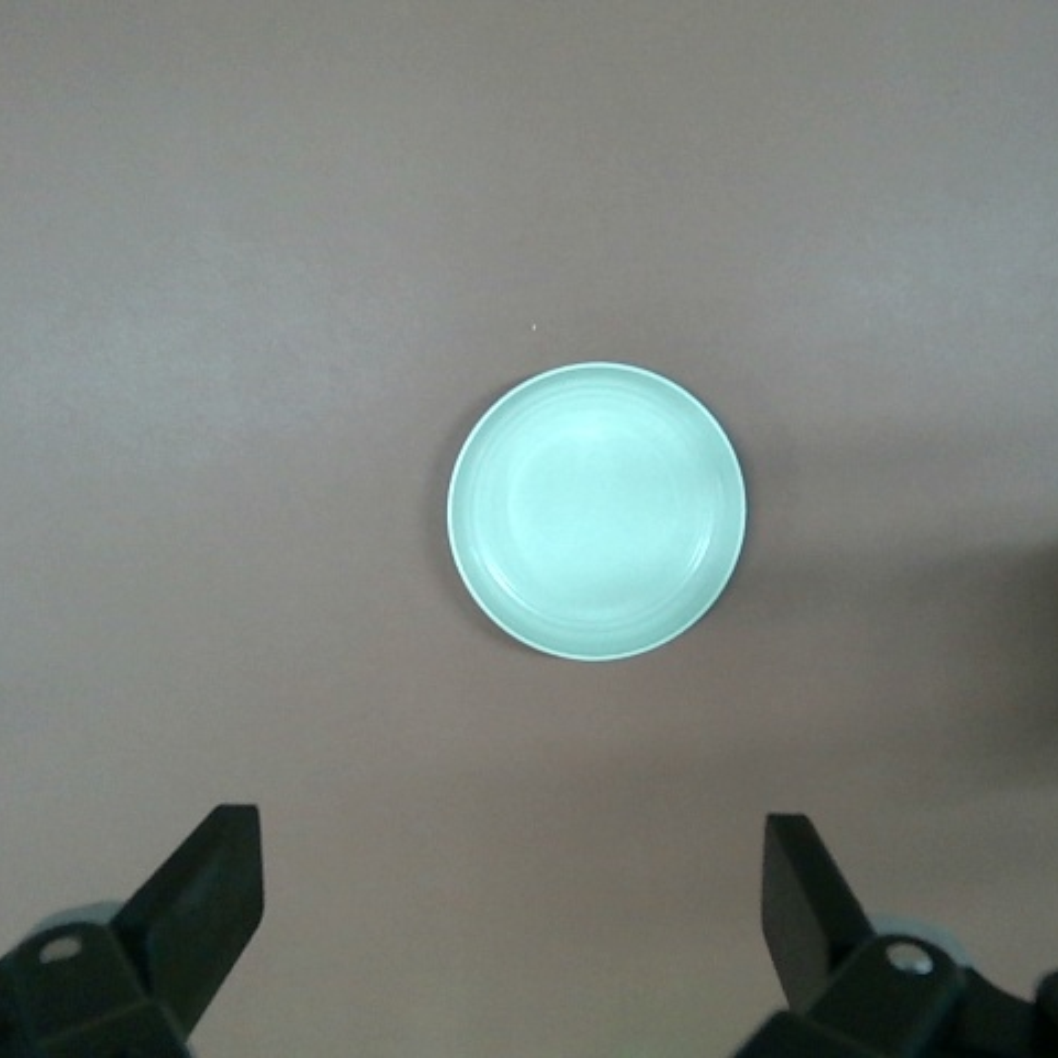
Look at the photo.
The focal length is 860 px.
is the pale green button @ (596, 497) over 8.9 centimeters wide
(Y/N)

Y

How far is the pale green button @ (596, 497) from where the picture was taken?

roughly 542 millimeters

